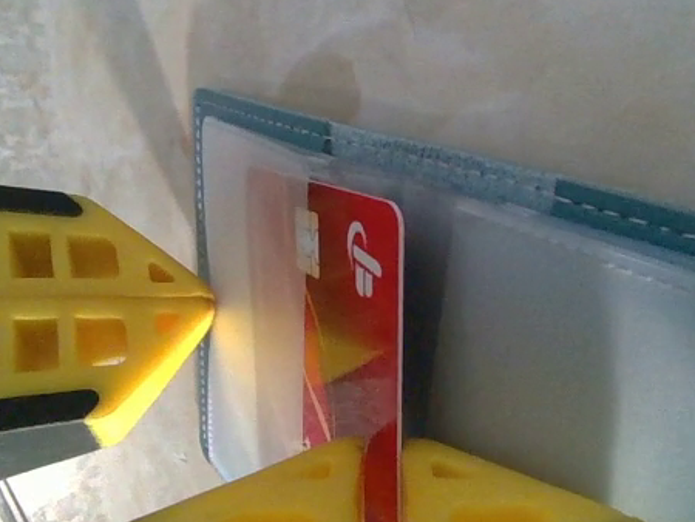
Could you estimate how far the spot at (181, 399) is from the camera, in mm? 196 millimeters.
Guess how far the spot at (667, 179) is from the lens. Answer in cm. 6.7 centimeters.
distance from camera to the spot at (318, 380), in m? 0.105 meters.
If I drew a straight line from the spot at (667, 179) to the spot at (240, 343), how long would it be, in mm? 100 millimeters.
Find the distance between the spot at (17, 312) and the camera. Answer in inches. 4.8 inches.
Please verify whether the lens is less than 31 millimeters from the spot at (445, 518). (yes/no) No.
